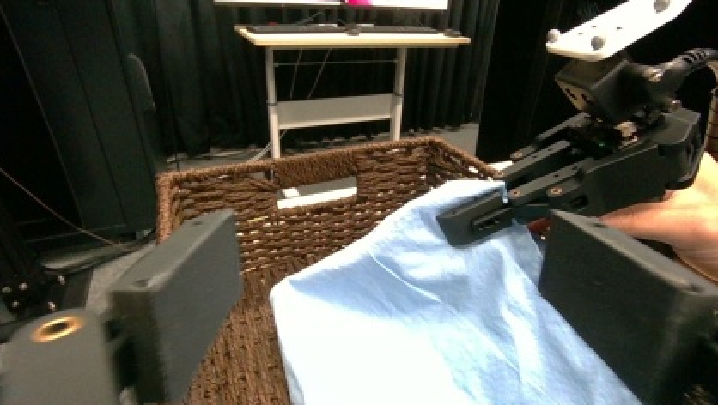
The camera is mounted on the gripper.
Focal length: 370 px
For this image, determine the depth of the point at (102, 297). The distance between the lens and the point at (102, 297) is 1249 millimeters.
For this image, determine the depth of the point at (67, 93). The distance between the lens and the point at (67, 93) is 1154 millimeters.
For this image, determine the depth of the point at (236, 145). The distance between the lens and the point at (236, 145) is 2319 millimeters.
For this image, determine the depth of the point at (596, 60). The distance between the lens and the point at (596, 60) is 189 millimeters.
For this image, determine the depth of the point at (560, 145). The distance between the lens and the point at (560, 145) is 231 millimeters.
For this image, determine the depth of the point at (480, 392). The distance between the lens and the point at (480, 392) is 228 millimeters.
